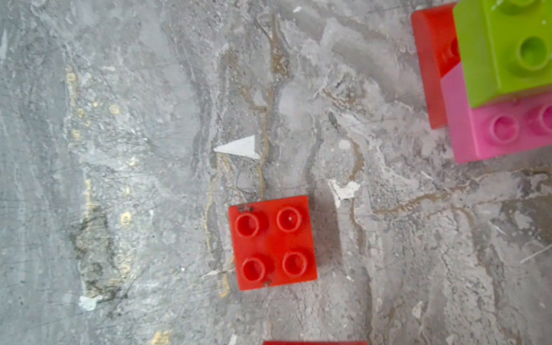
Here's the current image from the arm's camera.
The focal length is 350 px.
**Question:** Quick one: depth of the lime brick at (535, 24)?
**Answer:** about 0.092 meters

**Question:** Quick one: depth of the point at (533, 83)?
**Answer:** about 0.091 meters

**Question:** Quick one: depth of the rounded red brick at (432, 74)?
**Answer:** about 0.138 meters

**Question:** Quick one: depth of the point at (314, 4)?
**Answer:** about 0.160 meters

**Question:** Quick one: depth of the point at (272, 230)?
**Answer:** about 0.136 meters

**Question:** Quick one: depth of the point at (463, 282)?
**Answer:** about 0.145 meters

